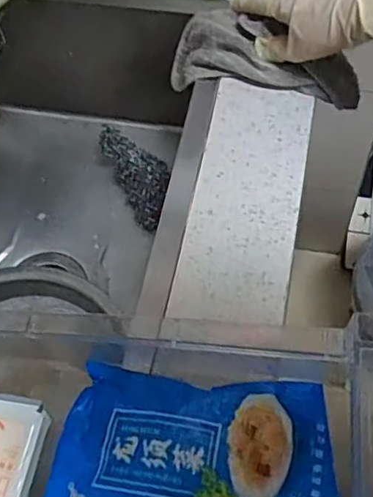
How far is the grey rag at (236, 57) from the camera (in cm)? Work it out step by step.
Opposite edges: (173, 56), (357, 77)
True size ≈ 18.9 cm
Size in the image = √((357 − 173)² + (77 − 56)²) = 185 px
Focal length ≈ 580 px
Depth = focal length × true size / size in the image = 580 × 18.9 / 185 = 59.3 cm
